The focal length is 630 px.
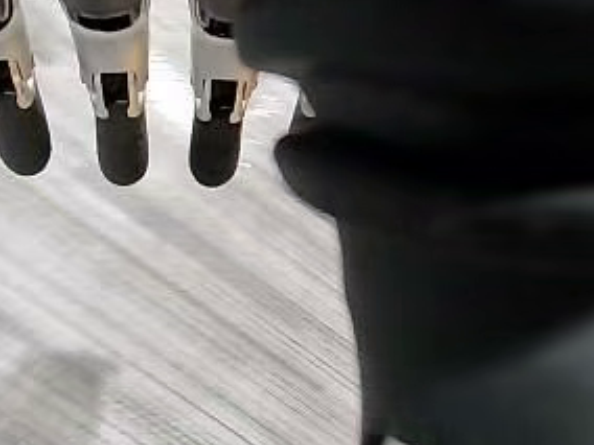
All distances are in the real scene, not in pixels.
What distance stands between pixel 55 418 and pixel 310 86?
0.545 meters

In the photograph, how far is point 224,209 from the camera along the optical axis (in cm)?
67.2

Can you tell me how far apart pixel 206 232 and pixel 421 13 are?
61.0 cm

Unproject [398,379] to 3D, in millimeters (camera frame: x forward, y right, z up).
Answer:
(63, 10, -15)

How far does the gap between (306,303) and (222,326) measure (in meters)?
0.102

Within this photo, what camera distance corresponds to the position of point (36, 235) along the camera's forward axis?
0.569 metres

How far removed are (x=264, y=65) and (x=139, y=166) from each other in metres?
0.137

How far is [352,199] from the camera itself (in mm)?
61

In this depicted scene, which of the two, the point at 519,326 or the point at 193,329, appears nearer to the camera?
the point at 519,326

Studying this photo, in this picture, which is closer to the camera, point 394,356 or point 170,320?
point 394,356

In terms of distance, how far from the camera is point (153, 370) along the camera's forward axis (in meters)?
0.582

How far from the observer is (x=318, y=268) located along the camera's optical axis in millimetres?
705

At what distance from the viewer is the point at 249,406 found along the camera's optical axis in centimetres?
61.6

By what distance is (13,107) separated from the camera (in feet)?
0.491

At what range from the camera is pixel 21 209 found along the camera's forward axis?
570 millimetres

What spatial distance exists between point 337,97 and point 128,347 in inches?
21.91

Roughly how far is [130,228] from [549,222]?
59.3cm

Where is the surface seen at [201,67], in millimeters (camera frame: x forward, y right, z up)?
(146, -22, 35)

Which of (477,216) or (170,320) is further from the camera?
(170,320)

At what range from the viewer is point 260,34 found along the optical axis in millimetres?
65

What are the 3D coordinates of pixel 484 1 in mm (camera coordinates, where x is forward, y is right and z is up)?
(50, 13, 16)
